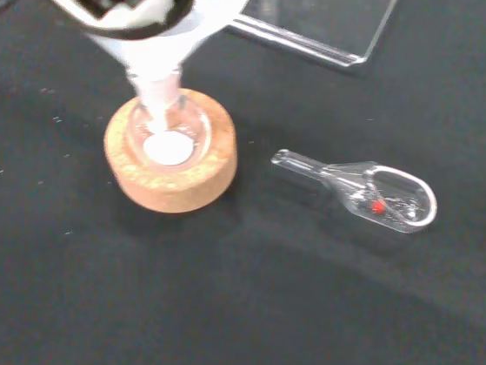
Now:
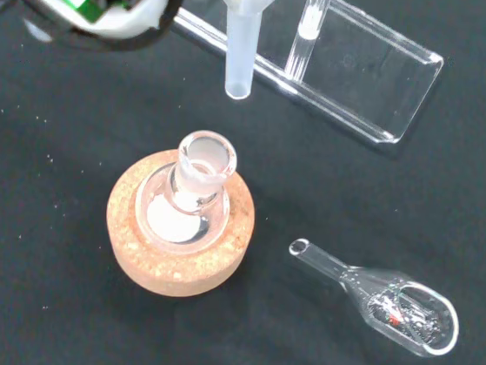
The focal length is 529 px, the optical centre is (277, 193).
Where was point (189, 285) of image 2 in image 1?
[184, 195]
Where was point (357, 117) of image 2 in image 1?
[325, 47]
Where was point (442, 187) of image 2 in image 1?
[412, 94]
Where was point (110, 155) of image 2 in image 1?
[108, 109]
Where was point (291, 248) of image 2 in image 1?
[273, 159]
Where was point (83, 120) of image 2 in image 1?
[82, 85]
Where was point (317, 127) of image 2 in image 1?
[289, 61]
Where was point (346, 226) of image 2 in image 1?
[324, 138]
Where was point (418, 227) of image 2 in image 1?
[392, 130]
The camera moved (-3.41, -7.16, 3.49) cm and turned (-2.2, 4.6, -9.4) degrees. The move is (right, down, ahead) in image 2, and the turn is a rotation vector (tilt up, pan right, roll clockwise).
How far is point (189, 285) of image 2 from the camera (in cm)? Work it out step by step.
Same point in image 1: (184, 195)
Lens distortion: small
Corrected for the turn = (184, 195) rotated by (2.2, -4.6, 9.4) degrees = (142, 156)
Disparity in y = 156 − 285 = -129 px
Pixels from centre = 156 − 193 = -37 px
Depth = (focal length × move down − pixels from centre × move ahead) / disparity = (529 × (-7.16) − (-37) × 3.49) / (-129) = (-3787.64 − (-129.13)) / (-129) = -3658.51 / (-129) = 28.4 cm
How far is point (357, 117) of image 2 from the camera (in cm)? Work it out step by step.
Same point in image 1: (325, 47)
Lens distortion: small
Corrected for the turn = (325, 47) rotated by (2.2, -4.6, 9.4) degrees = (308, 32)
Disparity in y = 32 − 117 = -85 px
Pixels from centre = 32 − 193 = -161 px
Depth = (focal length × move down − pixels from centre × move ahead) / disparity = (529 × (-7.16) − (-161) × 3.49) / (-85) = (-3787.64 − (-561.89)) / (-85) = -3225.75 / (-85) = 38.0 cm
